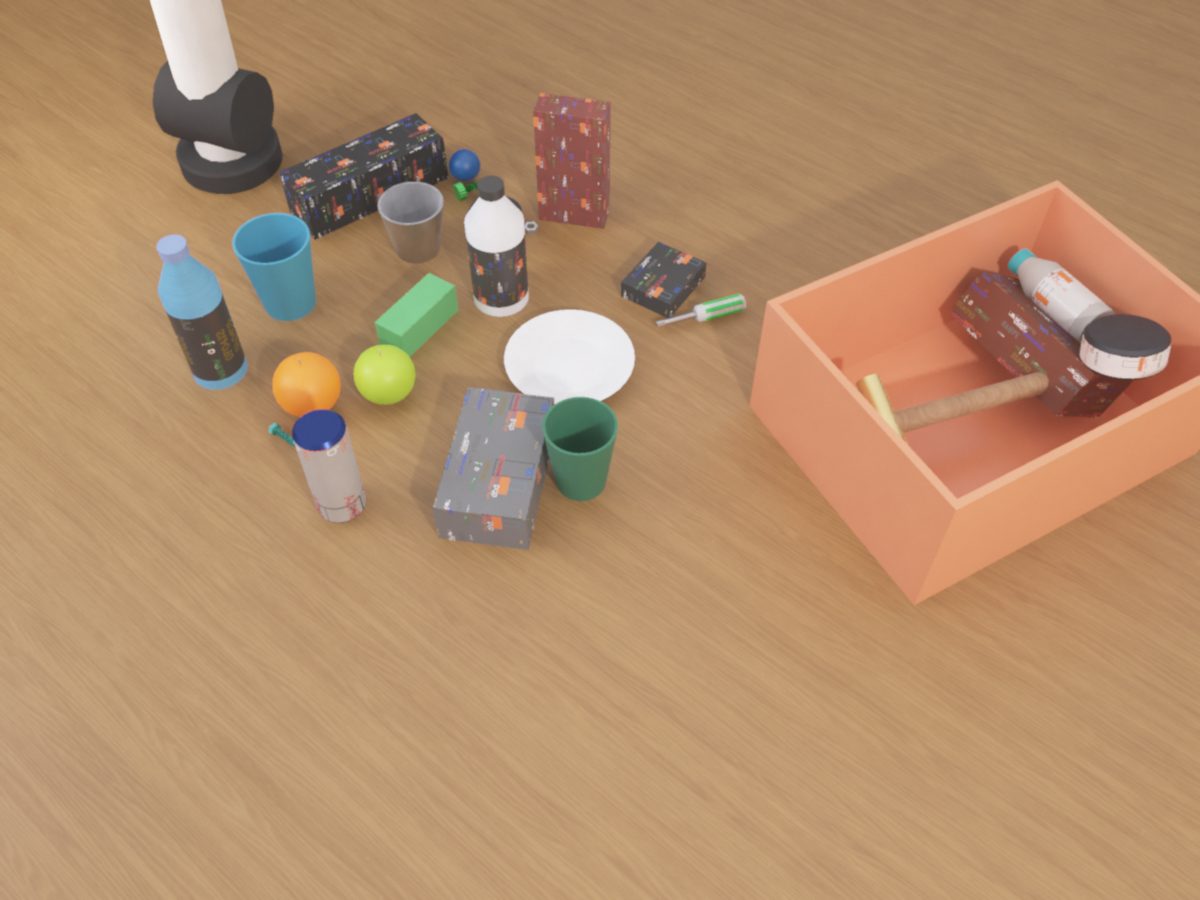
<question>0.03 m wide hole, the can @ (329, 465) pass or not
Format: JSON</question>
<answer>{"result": false}</answer>
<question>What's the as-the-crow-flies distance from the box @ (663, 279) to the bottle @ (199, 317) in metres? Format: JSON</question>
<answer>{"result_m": 0.54}</answer>
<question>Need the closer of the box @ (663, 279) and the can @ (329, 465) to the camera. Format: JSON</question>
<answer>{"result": "can"}</answer>
